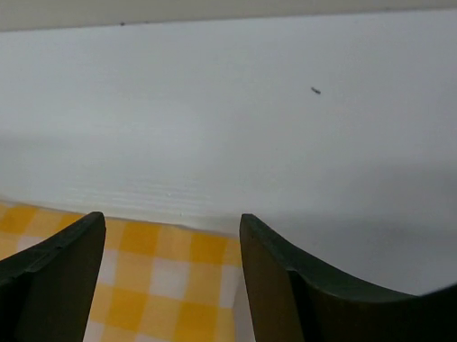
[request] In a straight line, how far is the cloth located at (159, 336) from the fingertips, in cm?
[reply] approx. 11.9 cm
